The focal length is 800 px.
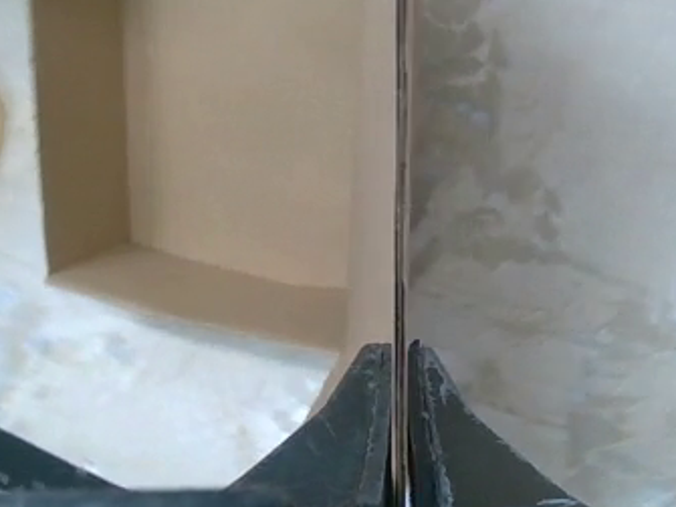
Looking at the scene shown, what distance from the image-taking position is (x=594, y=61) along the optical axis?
0.370m

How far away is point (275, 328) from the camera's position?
0.373m

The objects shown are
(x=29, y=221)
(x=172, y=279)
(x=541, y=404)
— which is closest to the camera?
(x=541, y=404)

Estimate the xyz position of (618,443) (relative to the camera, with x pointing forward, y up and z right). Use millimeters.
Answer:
(332, -82, 121)

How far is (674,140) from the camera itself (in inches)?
13.62

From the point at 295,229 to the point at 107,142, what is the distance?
11.5 centimetres

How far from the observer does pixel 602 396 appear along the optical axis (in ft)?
1.112

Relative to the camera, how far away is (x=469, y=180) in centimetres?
38.7

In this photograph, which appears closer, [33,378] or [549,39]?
[549,39]

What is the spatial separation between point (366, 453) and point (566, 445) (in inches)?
10.88

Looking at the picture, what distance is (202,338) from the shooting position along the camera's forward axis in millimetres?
440

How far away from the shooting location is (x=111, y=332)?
0.469 metres

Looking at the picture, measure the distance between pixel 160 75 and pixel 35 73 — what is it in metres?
0.062

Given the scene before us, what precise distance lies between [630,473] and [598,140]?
15.1cm

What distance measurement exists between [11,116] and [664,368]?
43.8 centimetres

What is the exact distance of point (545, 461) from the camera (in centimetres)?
34.5

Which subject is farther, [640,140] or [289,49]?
[289,49]

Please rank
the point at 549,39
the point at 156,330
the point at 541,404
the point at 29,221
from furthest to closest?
the point at 29,221
the point at 156,330
the point at 549,39
the point at 541,404

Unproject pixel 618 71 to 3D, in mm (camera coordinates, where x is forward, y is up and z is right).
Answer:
(364, 85, 132)

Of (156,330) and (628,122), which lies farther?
(156,330)

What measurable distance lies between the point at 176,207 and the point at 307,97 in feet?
0.334

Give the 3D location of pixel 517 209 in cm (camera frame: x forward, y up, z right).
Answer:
(37.3, 2.1, 8.6)

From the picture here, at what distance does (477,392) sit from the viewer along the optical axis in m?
0.365
